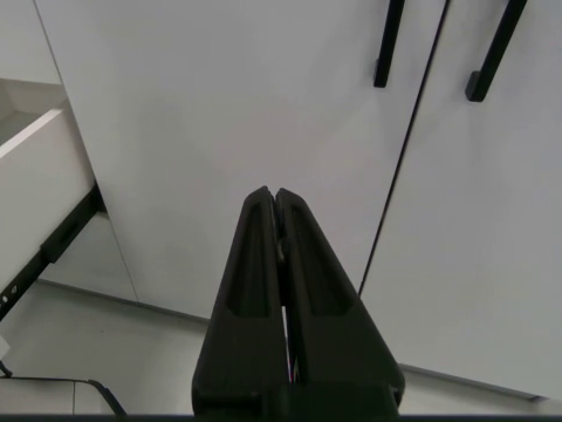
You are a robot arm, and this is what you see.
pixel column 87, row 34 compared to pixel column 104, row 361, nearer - pixel column 87, row 34
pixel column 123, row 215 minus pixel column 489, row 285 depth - 81 mm
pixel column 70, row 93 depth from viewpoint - 426 mm
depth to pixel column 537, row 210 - 387 mm
